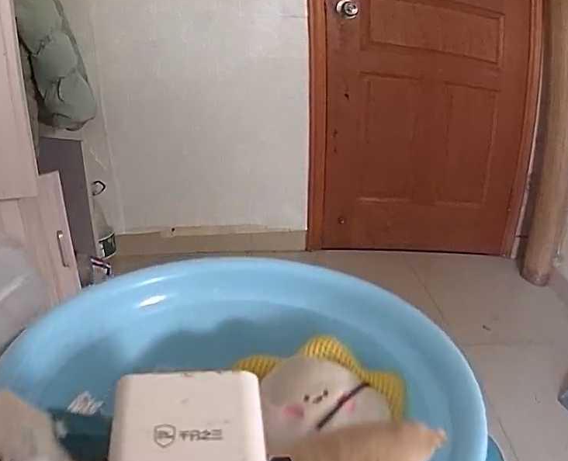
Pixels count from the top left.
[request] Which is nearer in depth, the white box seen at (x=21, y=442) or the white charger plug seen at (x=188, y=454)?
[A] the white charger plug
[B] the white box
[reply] A
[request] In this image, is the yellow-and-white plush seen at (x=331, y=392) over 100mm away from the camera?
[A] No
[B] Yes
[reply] B
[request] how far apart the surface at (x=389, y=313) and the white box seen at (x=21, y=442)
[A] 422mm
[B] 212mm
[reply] B
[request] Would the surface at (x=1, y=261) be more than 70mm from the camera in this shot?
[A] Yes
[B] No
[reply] A
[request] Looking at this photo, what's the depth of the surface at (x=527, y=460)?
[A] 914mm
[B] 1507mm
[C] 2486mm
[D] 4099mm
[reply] A
